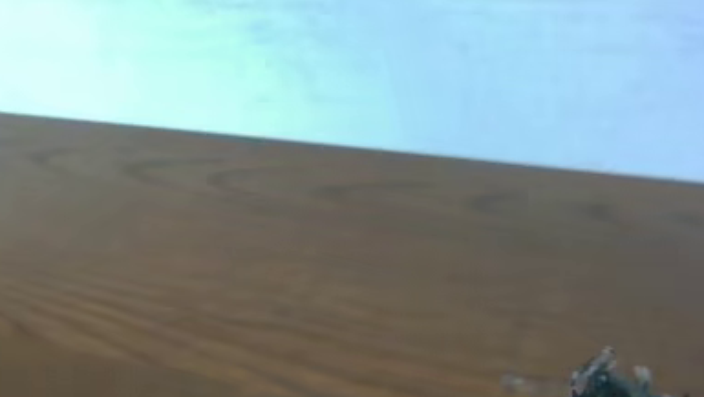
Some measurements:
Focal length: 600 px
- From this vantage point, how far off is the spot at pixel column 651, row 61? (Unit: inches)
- 21.9 inches from the camera.
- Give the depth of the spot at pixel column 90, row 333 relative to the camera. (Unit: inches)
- Approximately 14.1 inches.
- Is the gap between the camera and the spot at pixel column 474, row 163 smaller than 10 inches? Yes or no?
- No.
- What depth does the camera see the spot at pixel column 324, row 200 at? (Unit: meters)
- About 0.531 meters.
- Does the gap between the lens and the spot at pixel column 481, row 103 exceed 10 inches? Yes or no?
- Yes.
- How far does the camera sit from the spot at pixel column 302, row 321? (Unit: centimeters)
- 38.7 centimeters from the camera.
